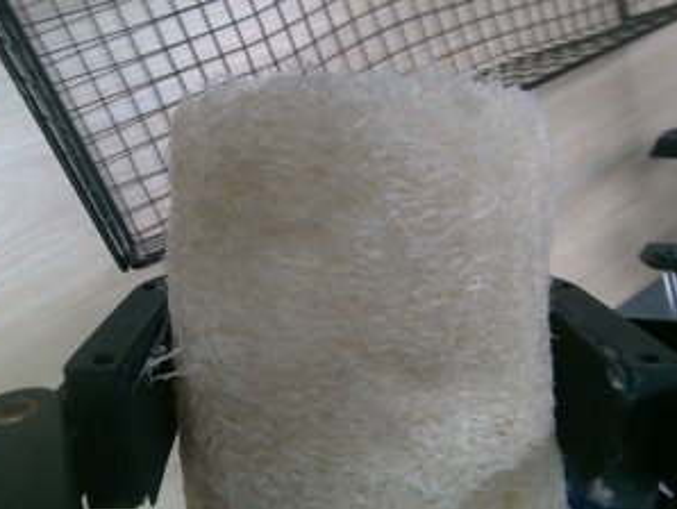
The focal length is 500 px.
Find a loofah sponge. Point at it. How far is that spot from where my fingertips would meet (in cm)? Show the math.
Where the fingertips would meet: at (346, 305), depth ≈ 11.4 cm
Loofah sponge: at (360, 235), depth ≈ 6.2 cm
Forward = object depth - fingertip depth = 6.2 - 11.4 = -5.2 cm
Right of the fingertips ≈ -0.3 cm
Down from the fingertips ≈ -1.2 cm
Total distance = sqrt(forward^2 + right^2 + down^2) = sqrt((-5.2)^2 + (-0.3)^2 + (-1.2)^2) = 5.3 cm
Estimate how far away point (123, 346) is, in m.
0.071
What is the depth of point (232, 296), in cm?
6.8
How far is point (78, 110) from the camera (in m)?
0.232
